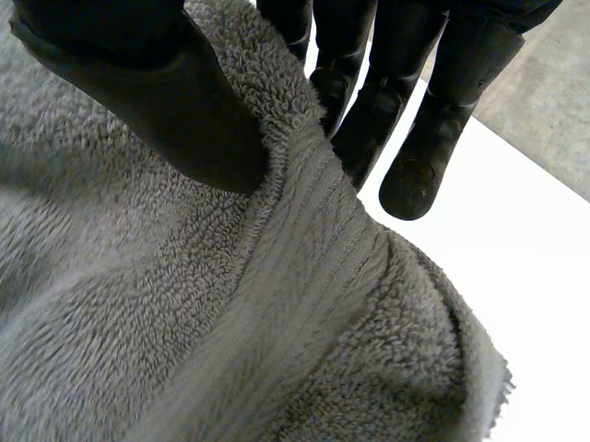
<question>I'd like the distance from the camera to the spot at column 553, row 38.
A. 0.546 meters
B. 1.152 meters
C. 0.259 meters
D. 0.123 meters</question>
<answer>A</answer>
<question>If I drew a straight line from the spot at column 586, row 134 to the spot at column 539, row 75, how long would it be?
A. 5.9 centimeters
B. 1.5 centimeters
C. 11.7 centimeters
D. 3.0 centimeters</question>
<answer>C</answer>
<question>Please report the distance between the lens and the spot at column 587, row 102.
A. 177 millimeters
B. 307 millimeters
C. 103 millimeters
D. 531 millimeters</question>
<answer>D</answer>
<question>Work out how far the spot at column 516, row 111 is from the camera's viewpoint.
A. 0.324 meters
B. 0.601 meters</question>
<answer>B</answer>
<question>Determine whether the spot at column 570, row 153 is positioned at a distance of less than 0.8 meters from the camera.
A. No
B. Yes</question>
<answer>B</answer>
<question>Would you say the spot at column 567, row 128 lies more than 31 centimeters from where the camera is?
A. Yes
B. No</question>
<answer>A</answer>
